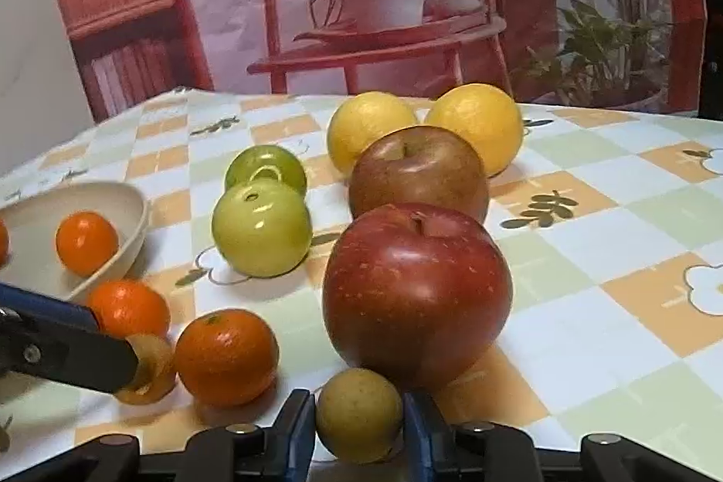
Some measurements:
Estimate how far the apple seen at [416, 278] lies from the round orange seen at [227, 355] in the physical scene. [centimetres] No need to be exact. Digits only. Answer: 8
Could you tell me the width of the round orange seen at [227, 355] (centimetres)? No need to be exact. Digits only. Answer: 4
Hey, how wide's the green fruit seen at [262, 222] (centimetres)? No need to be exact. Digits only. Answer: 5
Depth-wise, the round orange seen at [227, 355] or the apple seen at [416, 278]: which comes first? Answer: apple
